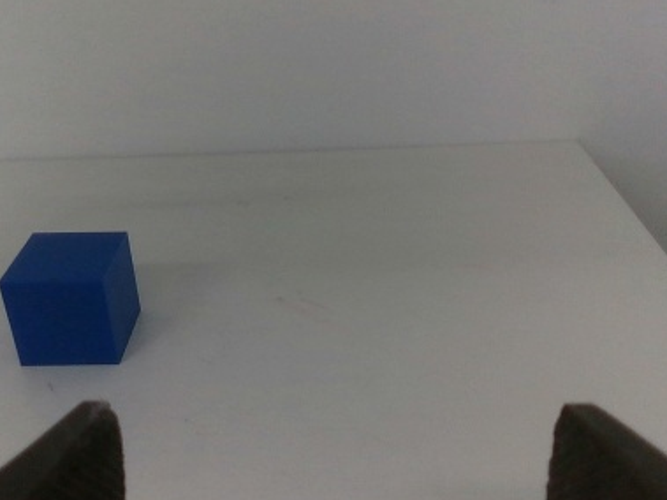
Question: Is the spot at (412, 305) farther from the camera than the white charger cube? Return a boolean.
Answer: There isn't a white charger cube in this view.

Question: Based on this photo, what's the distance between the spot at (108, 115) and the spot at (21, 479)? No need to be exact.
Answer: about 58 centimetres

Question: Point to the blue cube, then give the depth in centimeters.
Answer: (71, 300), 39 centimetres

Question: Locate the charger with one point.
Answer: I can't see the charger here.

